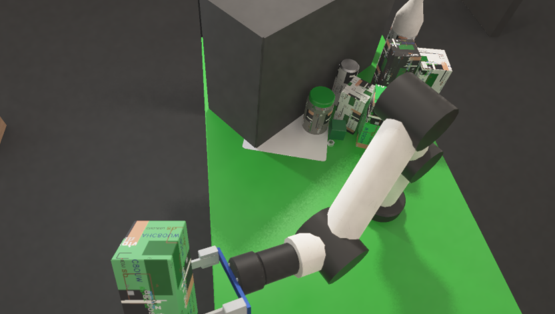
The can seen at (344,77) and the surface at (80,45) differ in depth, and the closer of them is the can seen at (344,77).
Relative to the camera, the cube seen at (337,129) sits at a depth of 963 mm.
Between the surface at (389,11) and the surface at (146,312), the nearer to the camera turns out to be the surface at (146,312).
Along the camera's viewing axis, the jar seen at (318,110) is 915 mm out.
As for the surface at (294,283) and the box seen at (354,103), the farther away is the box seen at (354,103).
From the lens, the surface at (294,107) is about 969 mm away.
